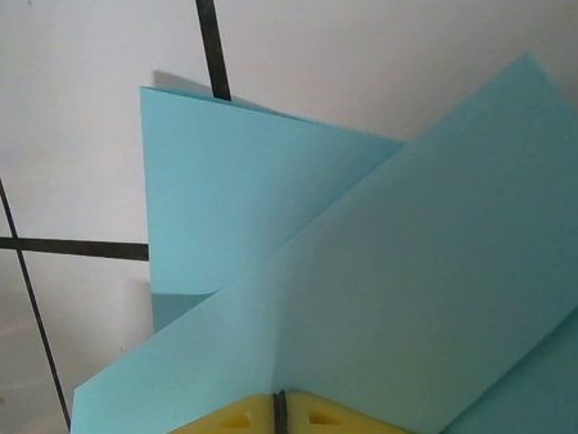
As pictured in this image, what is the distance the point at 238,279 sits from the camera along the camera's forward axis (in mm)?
88

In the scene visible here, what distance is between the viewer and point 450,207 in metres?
0.064

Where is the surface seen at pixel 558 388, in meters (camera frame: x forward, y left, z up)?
(0.061, -0.033, -0.021)

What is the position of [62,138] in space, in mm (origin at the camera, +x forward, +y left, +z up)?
(118, 53, 19)

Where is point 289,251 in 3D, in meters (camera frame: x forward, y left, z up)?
(0.080, 0.000, -0.005)

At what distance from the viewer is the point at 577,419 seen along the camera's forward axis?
0.061 meters

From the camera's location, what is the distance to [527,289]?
0.199 ft

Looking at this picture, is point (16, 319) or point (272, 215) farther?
point (16, 319)

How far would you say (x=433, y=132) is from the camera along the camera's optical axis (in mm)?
63

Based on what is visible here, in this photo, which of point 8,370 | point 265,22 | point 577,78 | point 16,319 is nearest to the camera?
point 577,78

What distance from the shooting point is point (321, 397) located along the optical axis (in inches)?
3.32

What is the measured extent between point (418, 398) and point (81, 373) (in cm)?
11.0

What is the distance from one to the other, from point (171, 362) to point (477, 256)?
0.216 feet

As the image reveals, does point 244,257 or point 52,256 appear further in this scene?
point 52,256

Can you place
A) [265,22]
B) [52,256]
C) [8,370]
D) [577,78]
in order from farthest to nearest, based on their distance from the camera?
[8,370] → [52,256] → [265,22] → [577,78]

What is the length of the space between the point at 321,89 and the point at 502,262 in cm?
3.3

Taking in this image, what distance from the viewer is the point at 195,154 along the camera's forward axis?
8.8 cm

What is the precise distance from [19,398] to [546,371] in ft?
0.629

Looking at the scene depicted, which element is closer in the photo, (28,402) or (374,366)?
(374,366)

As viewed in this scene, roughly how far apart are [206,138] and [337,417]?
5.0 centimetres

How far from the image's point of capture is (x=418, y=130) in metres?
0.064

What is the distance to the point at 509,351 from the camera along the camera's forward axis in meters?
0.064
